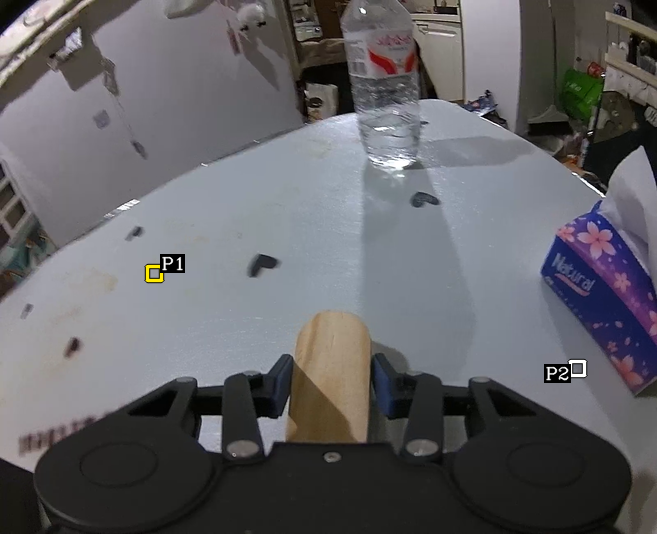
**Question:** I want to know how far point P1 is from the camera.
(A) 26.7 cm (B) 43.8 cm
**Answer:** (A) 26.7 cm

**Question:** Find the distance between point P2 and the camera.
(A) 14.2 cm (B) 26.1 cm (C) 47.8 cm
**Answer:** (A) 14.2 cm

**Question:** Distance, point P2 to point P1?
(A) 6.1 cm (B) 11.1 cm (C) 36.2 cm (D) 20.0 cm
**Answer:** (C) 36.2 cm

